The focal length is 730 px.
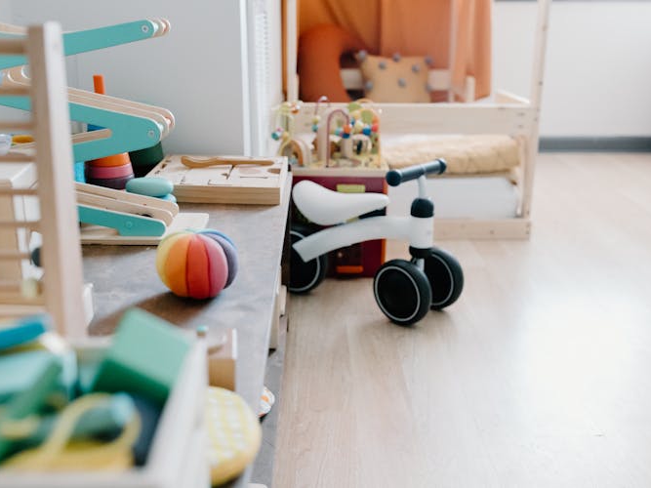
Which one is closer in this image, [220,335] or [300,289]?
[220,335]

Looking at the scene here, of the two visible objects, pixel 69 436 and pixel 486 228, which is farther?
pixel 486 228

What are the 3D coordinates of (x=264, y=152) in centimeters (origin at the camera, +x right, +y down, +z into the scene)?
(-18, -27, 216)

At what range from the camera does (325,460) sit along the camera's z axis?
4.56 feet

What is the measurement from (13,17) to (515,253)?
1767mm

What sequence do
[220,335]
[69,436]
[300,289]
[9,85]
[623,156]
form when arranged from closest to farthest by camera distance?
1. [69,436]
2. [220,335]
3. [9,85]
4. [300,289]
5. [623,156]

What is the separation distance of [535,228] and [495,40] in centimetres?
183

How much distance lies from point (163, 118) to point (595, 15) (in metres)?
3.84

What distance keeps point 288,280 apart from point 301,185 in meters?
0.27

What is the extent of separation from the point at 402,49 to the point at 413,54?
0.06 m

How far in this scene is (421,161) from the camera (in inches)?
108

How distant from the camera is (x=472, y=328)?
1.96 metres

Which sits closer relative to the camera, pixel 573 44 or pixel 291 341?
pixel 291 341

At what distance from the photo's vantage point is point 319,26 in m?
3.49

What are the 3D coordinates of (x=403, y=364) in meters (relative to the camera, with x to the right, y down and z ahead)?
(0.19, 0.29, 1.76)

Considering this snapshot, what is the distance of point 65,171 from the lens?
0.54 metres

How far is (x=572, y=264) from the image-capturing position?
2491 millimetres

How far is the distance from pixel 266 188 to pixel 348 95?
2.30 m

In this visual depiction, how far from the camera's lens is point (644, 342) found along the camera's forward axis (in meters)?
1.90

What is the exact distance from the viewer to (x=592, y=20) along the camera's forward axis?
4.28 m

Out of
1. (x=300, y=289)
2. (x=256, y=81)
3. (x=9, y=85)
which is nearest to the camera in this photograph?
(x=9, y=85)

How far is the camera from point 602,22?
4.27m

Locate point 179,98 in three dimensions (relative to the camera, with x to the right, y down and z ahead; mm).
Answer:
(-322, -320, 1612)
